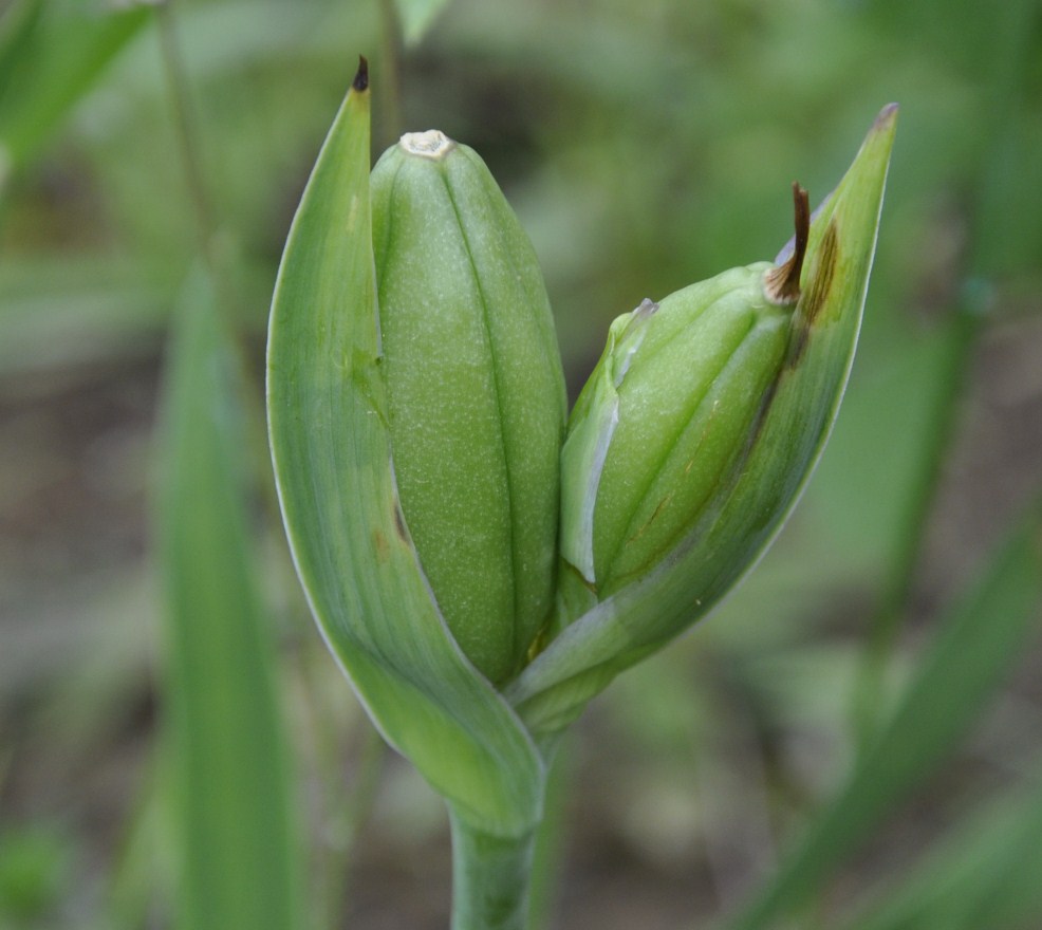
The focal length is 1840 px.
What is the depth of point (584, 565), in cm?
16.6
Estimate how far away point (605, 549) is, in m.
0.16
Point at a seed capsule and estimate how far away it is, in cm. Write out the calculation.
Location: (468, 393)
Edge pixels: (434, 135), (506, 672)
Apparent size = √((506 − 434)² + (672 − 135)²) = 542 px
Physical size ≈ 4.7 cm
Depth = focal length × physical size ÷ apparent size = 1840 × 4.7 ÷ 542 = 16.0 cm
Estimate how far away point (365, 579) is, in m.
0.16
